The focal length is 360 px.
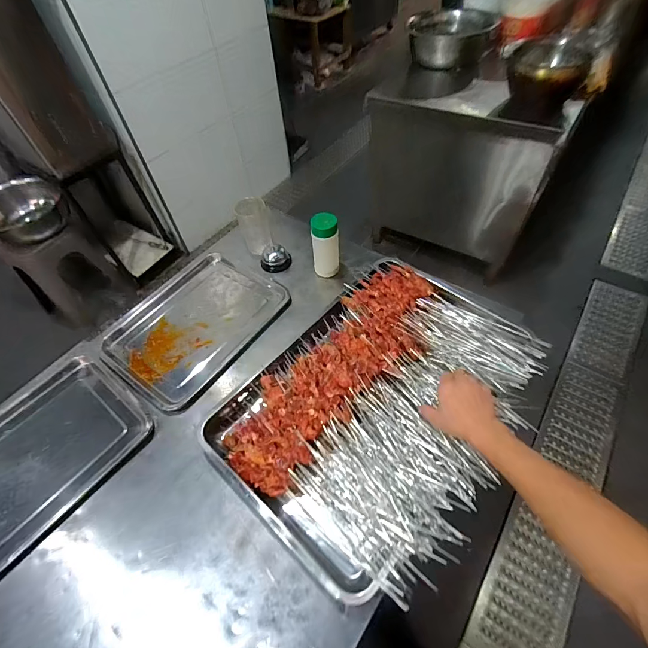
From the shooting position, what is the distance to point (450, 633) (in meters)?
1.044

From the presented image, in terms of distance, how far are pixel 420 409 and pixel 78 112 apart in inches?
70.08

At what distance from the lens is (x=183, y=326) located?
835 mm

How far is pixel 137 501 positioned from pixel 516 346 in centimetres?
75.0

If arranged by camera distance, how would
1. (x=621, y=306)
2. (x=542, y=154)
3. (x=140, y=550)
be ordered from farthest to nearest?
(x=621, y=306), (x=542, y=154), (x=140, y=550)

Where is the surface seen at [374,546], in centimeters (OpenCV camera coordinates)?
(7.4, 32.4, 51.7)

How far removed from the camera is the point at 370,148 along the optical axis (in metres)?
1.705

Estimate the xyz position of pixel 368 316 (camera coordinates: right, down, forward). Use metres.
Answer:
(0.091, -0.014, 0.725)

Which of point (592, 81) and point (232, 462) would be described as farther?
point (592, 81)

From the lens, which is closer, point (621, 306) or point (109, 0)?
point (109, 0)

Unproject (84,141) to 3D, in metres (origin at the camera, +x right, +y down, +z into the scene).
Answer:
(-1.022, -0.776, 1.532)

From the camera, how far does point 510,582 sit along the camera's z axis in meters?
1.106

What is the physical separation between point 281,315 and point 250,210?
287mm

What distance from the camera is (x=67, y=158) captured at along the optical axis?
1521 mm

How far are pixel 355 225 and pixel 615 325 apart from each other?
4.342 feet

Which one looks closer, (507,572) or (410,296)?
(410,296)

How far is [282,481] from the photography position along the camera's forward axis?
1.899 ft

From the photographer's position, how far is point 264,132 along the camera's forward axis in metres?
2.088

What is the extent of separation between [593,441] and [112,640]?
1.567 metres

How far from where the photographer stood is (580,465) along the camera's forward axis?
1.301 metres

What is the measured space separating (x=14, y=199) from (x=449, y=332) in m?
1.940

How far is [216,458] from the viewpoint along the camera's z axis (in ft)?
1.974

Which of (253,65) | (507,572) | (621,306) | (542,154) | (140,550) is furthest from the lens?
(253,65)
